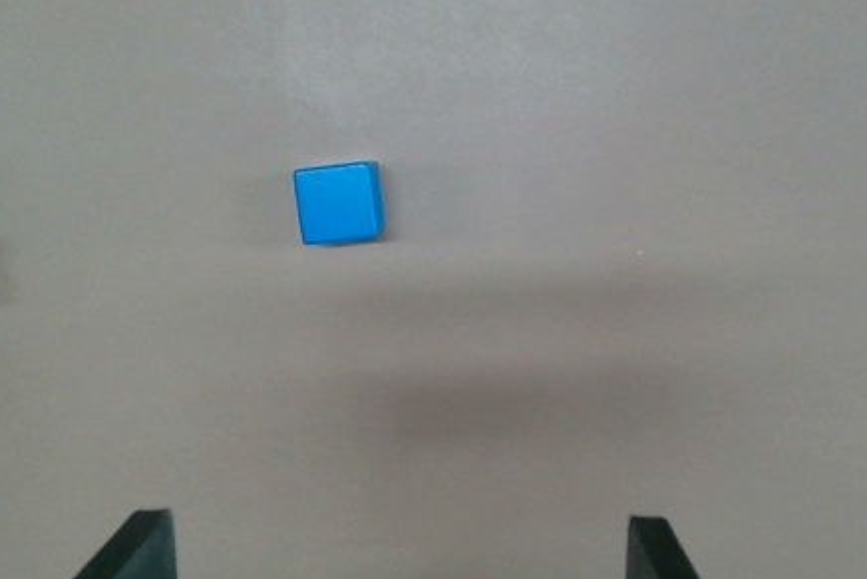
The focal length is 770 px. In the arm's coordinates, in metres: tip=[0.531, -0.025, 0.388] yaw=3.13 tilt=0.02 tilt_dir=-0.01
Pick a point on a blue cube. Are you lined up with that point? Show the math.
Blue cube: at (341, 197)
Spot straight below the gripper: (451, 271)
Gap right in the image: about -0.071 m
Gap up in the image: about 0.056 m
Image right, in the arm's axes = (cos(yaw), sin(yaw)) = (cos(3.13), sin(3.13)) = (-1.000, 0.012)
Image up, in the arm's axes = (-sin(yaw), cos(yaw)) = (-0.012, -1.000)
Move = gap right * image right + gap up * image up = -0.071 * (-1.000, 0.012) + 0.056 * (-0.012, -1.000) = (0.070, -0.057) m
Goal = tip + move = (0.531, -0.025) + (0.070, -0.057) = (0.601, -0.082) m
Length of the move = sqrt(0.070^2 + (-0.057)^2) = 0.090 m
Lined up (within 0.02 m)? 0.090 >= 0.02, so no
